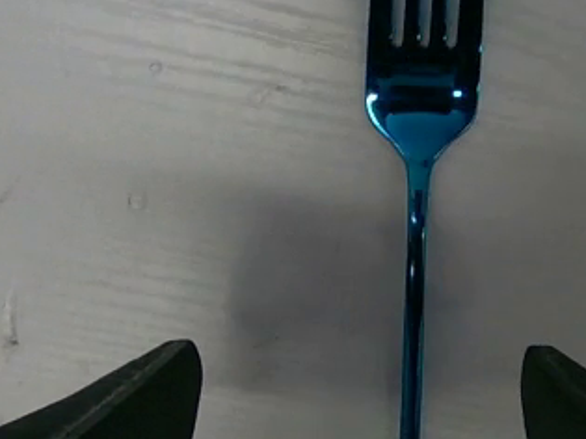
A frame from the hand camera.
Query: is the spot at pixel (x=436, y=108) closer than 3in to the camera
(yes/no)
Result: No
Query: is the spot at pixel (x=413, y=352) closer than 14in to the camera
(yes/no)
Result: Yes
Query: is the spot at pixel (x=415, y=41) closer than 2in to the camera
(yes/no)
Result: No
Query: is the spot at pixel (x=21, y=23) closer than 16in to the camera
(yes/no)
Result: Yes
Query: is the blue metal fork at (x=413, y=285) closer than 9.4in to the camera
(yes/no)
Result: Yes
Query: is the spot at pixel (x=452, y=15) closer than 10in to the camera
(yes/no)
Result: Yes
